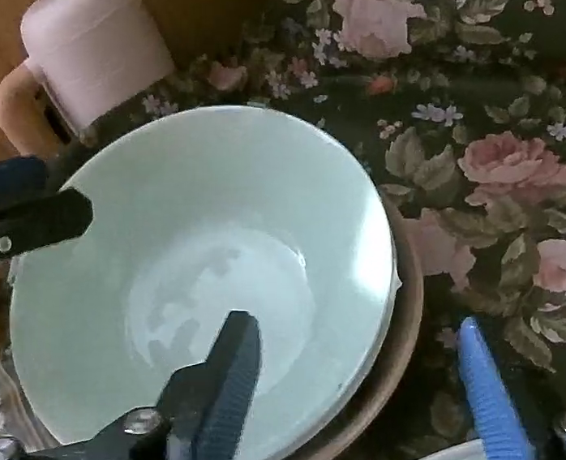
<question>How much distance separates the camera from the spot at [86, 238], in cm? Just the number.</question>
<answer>19.7</answer>
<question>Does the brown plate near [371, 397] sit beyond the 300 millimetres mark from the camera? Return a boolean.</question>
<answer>false</answer>
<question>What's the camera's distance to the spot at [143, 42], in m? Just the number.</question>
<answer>0.282</answer>
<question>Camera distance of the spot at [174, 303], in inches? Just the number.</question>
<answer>8.2</answer>
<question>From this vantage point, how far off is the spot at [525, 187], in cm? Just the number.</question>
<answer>22.5</answer>
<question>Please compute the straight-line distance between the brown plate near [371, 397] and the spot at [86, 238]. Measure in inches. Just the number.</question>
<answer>5.1</answer>
